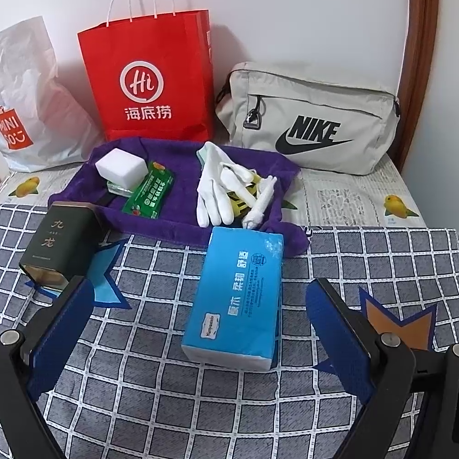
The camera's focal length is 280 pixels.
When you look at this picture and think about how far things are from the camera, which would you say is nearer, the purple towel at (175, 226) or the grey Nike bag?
the purple towel
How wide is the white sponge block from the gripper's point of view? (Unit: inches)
2.2 inches
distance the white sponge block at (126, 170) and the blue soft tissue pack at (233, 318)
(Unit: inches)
11.0 inches
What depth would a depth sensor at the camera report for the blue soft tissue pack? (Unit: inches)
9.9 inches
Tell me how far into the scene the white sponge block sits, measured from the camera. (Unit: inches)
16.8 inches
